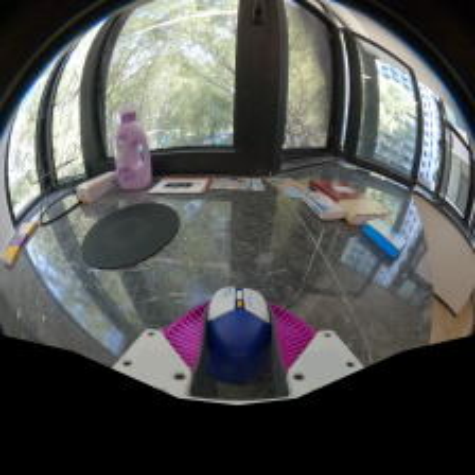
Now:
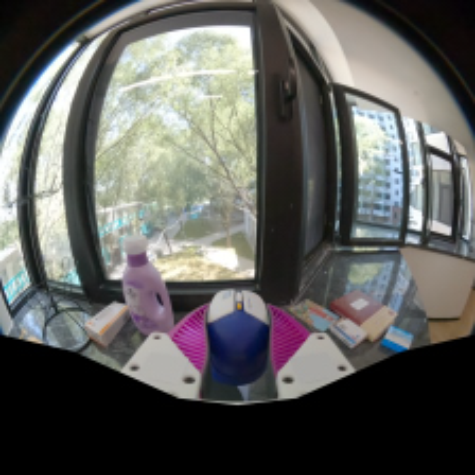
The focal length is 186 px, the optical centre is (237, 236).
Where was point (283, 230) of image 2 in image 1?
[258, 98]
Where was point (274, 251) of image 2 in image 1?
[250, 116]
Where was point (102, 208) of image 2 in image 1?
[111, 101]
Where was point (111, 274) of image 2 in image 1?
[112, 153]
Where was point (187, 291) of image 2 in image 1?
[169, 152]
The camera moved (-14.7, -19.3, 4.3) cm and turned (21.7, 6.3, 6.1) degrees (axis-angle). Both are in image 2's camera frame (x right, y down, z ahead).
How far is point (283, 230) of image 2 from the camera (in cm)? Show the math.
Match in image 1: (258, 98)
Lens distortion: too large to triangulate
Depth by eye ≈ 48.3 cm
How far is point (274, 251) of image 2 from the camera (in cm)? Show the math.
Match in image 1: (250, 116)
Lens distortion: too large to triangulate
Depth by eye ≈ 50.2 cm
